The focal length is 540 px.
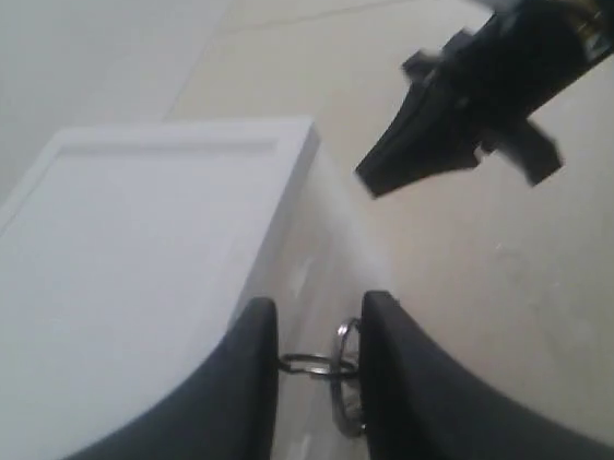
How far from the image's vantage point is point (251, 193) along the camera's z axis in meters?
0.337

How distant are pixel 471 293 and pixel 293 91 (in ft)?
1.360

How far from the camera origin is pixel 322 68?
30.33 inches

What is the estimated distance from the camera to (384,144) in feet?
1.103

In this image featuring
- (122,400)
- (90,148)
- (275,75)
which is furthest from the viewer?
(275,75)

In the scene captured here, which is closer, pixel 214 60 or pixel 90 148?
pixel 90 148

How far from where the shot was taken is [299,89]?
0.763m

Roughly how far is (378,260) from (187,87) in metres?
0.523

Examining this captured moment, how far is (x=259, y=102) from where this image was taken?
0.783 metres

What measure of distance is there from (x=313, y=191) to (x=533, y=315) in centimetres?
22.9

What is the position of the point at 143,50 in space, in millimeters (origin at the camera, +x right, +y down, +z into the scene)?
(-231, -254, 760)

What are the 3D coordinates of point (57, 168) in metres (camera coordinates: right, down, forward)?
(-0.204, -0.050, 0.445)

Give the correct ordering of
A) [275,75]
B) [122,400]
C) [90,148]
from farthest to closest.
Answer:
[275,75] → [90,148] → [122,400]

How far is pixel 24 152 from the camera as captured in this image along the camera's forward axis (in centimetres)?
61.0

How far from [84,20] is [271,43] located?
29.6cm

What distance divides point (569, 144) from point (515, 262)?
14.6cm

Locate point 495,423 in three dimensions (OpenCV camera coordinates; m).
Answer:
(0.024, 0.025, 0.071)

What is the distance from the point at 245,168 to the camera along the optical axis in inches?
13.86

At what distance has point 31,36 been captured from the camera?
60.4 cm

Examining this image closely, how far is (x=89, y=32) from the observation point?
0.675m

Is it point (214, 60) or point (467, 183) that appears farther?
point (214, 60)
